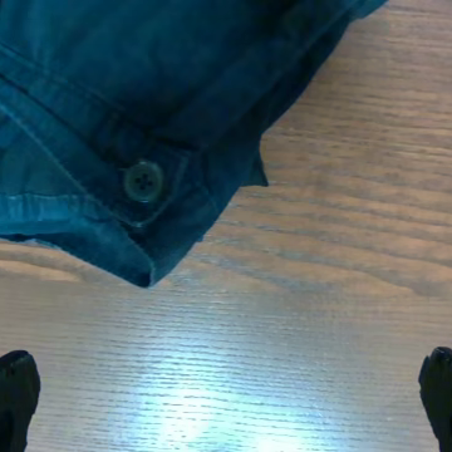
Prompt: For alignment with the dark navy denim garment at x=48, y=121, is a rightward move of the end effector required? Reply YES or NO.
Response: NO

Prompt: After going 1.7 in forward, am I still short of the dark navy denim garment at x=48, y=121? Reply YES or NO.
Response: YES

